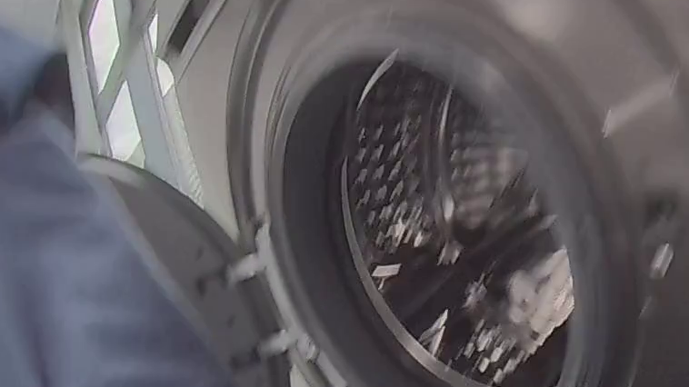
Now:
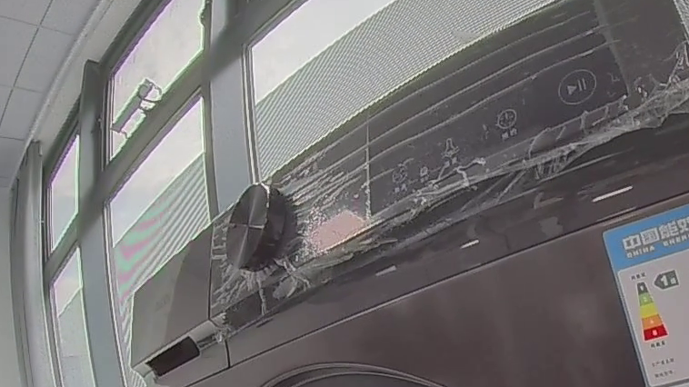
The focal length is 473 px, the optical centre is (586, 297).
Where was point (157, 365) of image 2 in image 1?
[176, 43]
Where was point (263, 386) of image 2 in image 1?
out of view
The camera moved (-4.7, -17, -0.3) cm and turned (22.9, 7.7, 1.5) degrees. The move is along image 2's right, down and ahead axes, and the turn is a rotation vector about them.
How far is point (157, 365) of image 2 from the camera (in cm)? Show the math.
In image 1: (176, 43)
Lens distortion: too large to triangulate
Depth by eye: about 36.2 cm
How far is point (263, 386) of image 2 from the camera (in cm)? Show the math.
In image 1: out of view, so can't triangulate
Depth by eye: about 30.2 cm
